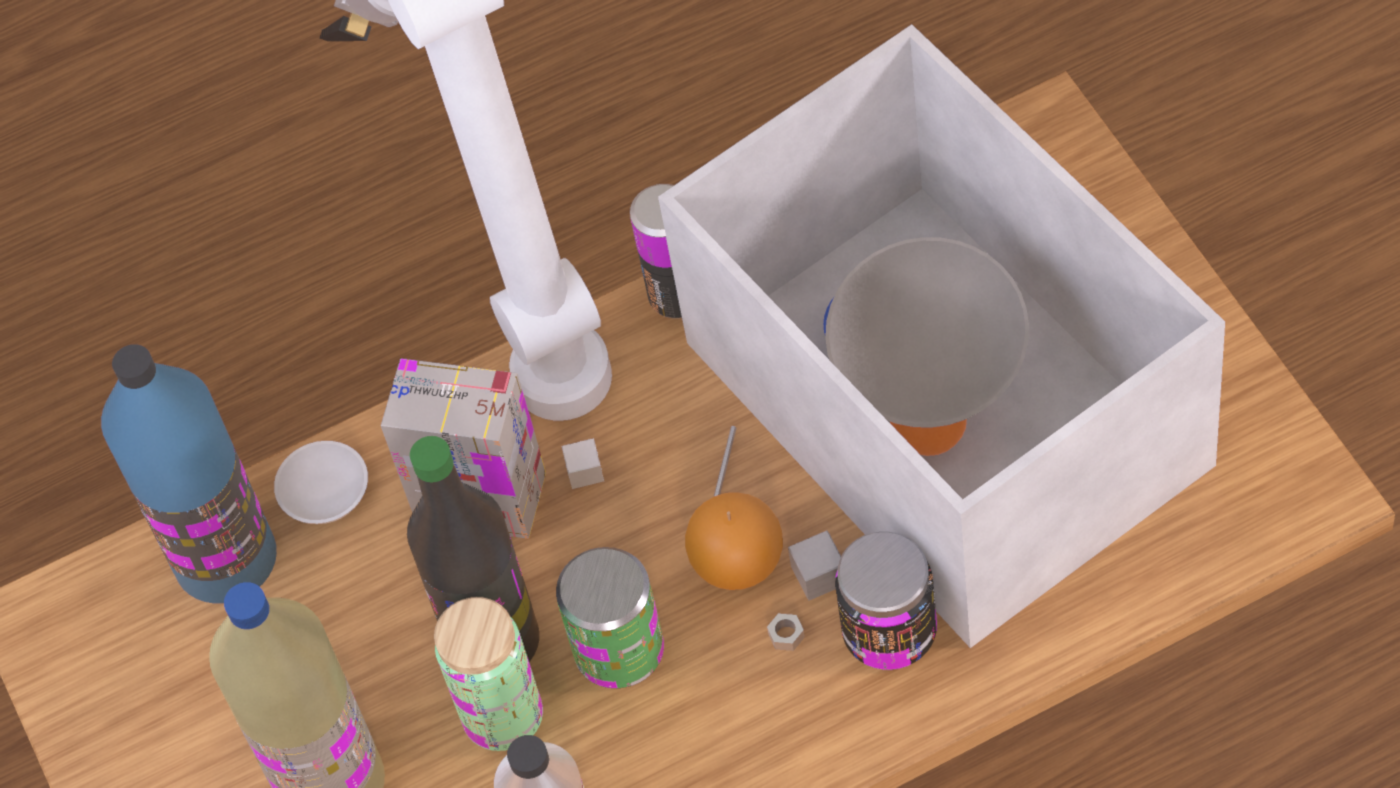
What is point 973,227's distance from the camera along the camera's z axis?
9.123ft

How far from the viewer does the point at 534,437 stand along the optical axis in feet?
8.75

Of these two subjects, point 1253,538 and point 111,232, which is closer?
point 1253,538

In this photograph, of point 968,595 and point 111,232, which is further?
point 111,232

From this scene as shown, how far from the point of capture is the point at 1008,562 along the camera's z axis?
99.56 inches

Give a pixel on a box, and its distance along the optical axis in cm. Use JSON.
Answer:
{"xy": [471, 431], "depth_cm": 256.2}

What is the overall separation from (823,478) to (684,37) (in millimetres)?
1332

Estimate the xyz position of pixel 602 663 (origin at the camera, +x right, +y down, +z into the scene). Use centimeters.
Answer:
(-7.7, 21.4, 257.1)

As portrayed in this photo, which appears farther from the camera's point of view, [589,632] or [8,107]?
[8,107]

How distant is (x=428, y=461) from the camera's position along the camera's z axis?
2.39m

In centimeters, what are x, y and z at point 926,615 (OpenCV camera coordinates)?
(17.8, 17.4, 254.6)

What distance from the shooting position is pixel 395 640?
2656mm

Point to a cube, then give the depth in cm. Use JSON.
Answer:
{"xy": [582, 463], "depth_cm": 269.3}

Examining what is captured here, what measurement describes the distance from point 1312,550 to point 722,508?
0.48m

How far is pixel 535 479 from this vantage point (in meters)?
2.69

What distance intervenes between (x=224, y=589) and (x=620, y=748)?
36.0cm

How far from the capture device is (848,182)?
274.4 cm

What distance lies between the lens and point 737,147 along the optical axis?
8.552 feet

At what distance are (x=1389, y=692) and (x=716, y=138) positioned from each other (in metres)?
1.03
